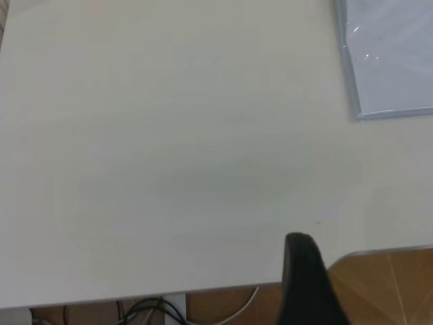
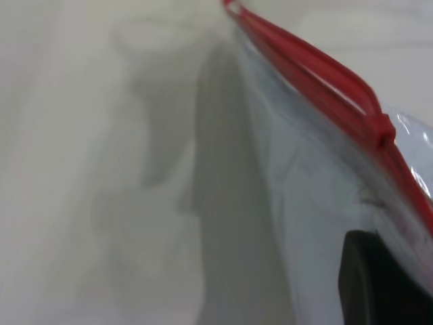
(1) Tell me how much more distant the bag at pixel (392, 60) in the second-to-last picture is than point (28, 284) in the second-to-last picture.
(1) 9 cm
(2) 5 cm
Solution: 1
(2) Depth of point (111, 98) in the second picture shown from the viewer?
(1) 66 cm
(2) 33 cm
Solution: 2
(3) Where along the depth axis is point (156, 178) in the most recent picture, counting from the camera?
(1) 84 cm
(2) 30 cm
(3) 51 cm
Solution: 2
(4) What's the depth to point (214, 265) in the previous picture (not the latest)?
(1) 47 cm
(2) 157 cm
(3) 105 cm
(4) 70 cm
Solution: 1
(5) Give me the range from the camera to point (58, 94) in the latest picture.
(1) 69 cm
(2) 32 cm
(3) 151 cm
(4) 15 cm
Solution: 2
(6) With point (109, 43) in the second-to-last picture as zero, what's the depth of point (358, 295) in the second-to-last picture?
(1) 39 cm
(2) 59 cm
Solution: 2
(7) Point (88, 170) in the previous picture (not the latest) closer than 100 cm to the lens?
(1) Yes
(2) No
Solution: 1
